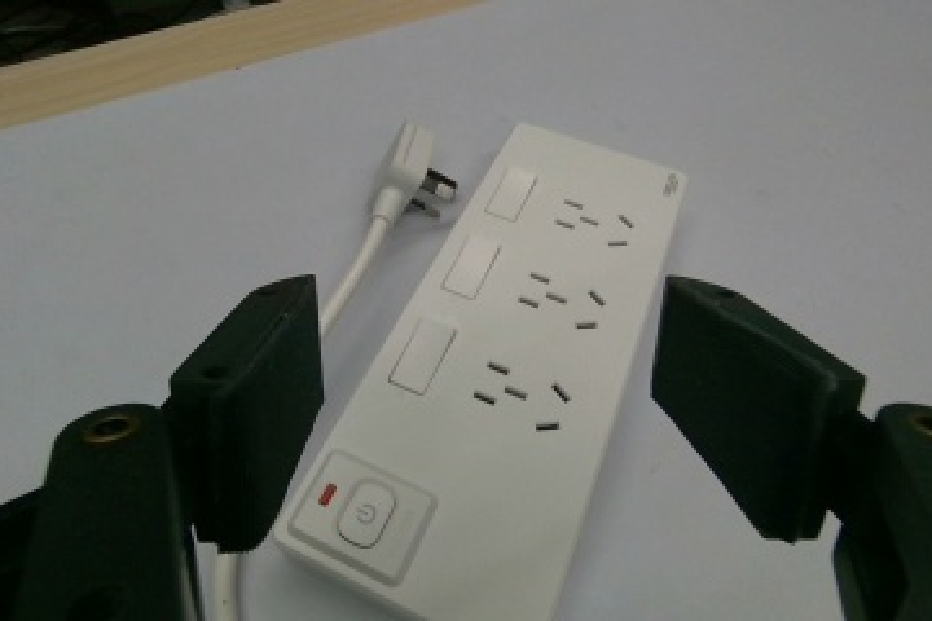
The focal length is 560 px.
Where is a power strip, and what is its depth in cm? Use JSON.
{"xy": [436, 511], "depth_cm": 17.4}
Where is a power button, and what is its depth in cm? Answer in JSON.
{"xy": [371, 505], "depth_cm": 17.2}
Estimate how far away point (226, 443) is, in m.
0.07
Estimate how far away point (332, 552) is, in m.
0.17
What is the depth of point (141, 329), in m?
0.23
